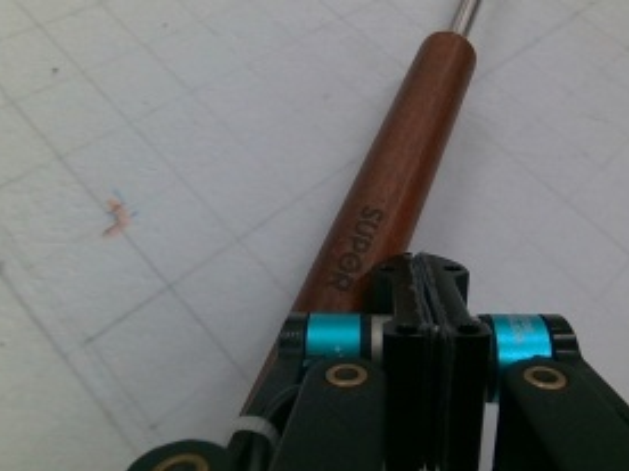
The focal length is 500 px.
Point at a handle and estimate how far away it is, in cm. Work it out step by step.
Pixel: (386, 194)
Edges: (363, 165), (425, 195)
Apparent size = sqrt((425 - 363)^2 + (195 - 165)^2) = 69 px
Actual size: about 1.5 cm
Distance = focal length * actual size / apparent size = 500 * 1.5 / 69 = 10.9 cm
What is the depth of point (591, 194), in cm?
14.8
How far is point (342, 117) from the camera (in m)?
0.146
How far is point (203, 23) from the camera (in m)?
0.156
